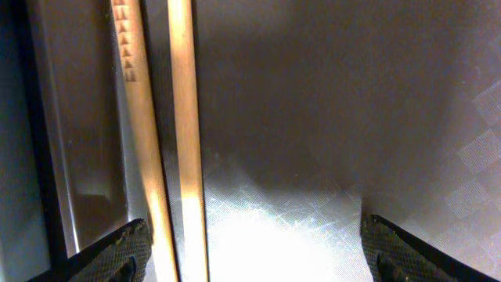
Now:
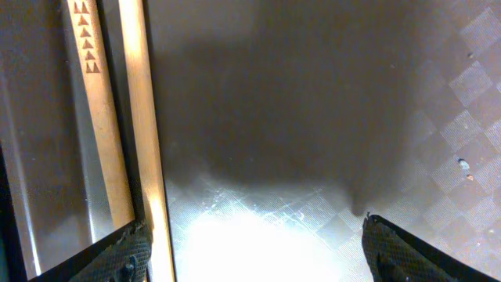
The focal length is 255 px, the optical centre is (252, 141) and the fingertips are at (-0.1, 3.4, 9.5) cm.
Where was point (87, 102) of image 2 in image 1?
[125, 109]
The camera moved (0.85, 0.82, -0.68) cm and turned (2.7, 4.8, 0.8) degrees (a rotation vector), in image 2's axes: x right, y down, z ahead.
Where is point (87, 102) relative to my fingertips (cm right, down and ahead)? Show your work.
In image 1: (125, 109)
Lens distortion: small
With the camera's turn undone = (125, 109) rotated by (-2.7, -4.8, -0.8) degrees = (97, 122)
Parallax in y = 122 - 102 = 20 px
Pixels from centre = 122 - 141 = -19 px
Depth = (focal length · move down - pixels from centre · move ahead) / parallax = (255 · 0.82 - (-19) · (-0.68)) / 20 = (209.1 - 12.92) / 20 = 196.18 / 20 = 9.8 cm
Right of the camera = (x - centre x) · depth / focal length = (87 - 252) · 9.8 / 255 = -6.3 cm
Down from the camera = (y - centre y) · depth / focal length = (102 - 141) · 9.8 / 255 = -1.5 cm
Offset = (right, down, depth) - fingertips = (-6.3, -1.5, 9.8) - (-0.1, 3.4, 9.5) = (-6.2, -4.9, 0.3) cm
Is that point where the fingertips would close? no
